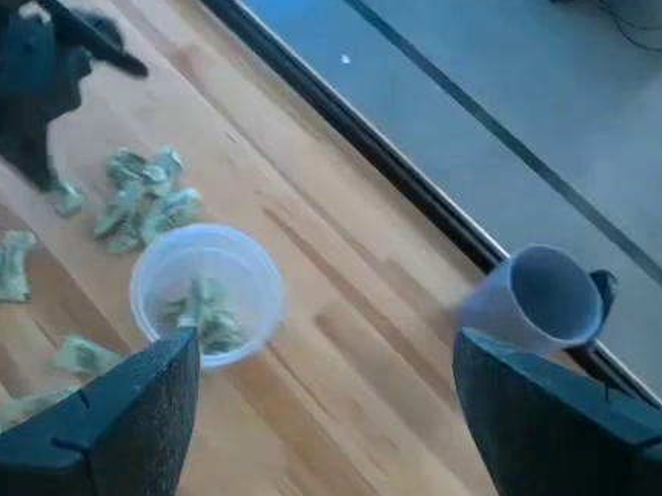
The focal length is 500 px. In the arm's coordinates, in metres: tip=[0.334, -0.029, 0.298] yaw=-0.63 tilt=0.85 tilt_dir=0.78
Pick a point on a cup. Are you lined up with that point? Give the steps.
Cup: pixel (539, 304)
Spot straight below the gripper: (227, 468)
Error right in the image: about 0.274 m
Error up in the image: about 0.143 m
Image right, in the arm's axes = (cos(yaw), sin(yaw)) = (cos(-0.63), sin(-0.63)) = (0.808, -0.589)
Image up, in the arm's axes = (-sin(yaw), cos(yaw)) = (0.589, 0.808)
Move = error right * image right + error up * image up = 0.274 * (0.808, -0.589) + 0.143 * (0.589, 0.808) = (0.306, -0.046) m
New position = tip + move = (0.334, -0.029) + (0.306, -0.046) = (0.640, -0.075) m
Distance to move = sqrt(0.306^2 + (-0.046)^2) = 0.309 m
Lined up (within 0.02 m)? 0.309 >= 0.02, so no
